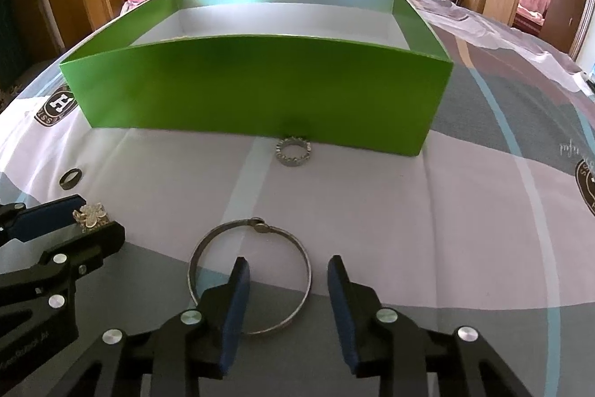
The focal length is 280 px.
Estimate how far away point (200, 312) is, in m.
0.08
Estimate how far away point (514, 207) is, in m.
0.15
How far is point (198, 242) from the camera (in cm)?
14.0
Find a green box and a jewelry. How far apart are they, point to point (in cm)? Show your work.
Green box: at (320, 59), depth ≈ 13.0 cm
Jewelry: at (290, 161), depth ≈ 16.8 cm
Difference in the image plane ≈ 5.1 cm
Depth difference = 16.8 − 13.0 = 3.8 cm
Distance = √(difference in the image plane² + depth difference²) = √(5.1² + 3.8²) = 6.4 cm
